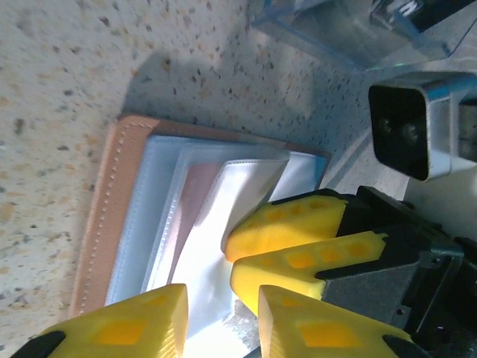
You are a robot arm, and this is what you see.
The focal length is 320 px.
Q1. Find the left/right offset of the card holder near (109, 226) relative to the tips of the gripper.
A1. Around 4.0 cm to the left.

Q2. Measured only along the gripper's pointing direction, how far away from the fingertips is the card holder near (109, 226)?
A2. Close to 2.3 cm.

